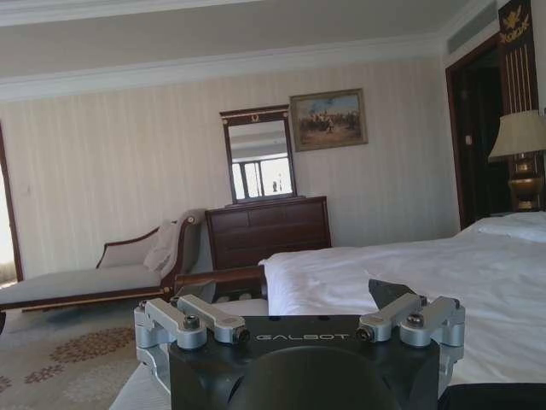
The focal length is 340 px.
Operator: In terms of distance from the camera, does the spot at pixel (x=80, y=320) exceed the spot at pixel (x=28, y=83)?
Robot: nope
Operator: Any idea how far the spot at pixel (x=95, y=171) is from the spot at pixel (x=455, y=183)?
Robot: 395 cm
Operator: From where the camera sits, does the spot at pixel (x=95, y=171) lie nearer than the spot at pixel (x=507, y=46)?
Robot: nope
